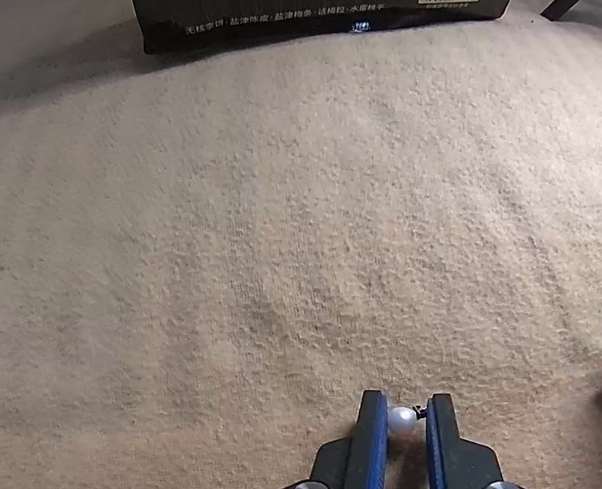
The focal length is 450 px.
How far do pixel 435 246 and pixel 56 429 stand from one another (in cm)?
14.4

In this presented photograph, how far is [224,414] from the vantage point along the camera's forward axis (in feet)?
0.407

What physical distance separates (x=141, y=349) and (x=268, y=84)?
0.442 feet

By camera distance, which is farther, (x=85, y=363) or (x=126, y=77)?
(x=126, y=77)

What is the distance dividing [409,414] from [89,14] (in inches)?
12.50

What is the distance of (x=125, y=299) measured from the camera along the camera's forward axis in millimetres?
145

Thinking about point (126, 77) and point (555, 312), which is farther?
point (126, 77)

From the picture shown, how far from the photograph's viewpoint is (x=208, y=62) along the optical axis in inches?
8.68

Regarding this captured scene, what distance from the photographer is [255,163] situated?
17.8 centimetres

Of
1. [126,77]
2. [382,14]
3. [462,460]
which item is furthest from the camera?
[382,14]

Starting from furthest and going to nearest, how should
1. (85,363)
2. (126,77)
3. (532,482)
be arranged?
(126,77) > (85,363) > (532,482)

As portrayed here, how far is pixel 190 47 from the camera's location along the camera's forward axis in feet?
0.741

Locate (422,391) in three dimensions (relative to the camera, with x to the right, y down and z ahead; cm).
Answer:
(3.5, 4.4, 12.6)

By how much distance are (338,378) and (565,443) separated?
0.076 m

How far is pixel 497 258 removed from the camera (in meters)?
0.152

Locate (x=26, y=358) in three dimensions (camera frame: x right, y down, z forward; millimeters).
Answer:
(-99, 35, 133)

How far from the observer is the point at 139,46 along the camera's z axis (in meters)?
0.234

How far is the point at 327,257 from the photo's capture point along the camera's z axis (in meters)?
0.153

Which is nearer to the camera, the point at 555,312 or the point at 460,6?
the point at 555,312

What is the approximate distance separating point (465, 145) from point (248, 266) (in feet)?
0.353

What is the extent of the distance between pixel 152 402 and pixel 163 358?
0.56 inches

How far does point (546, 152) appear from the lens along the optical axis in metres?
0.186

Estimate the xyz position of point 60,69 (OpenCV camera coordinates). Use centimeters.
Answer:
(-14.8, -10.4, 22.6)
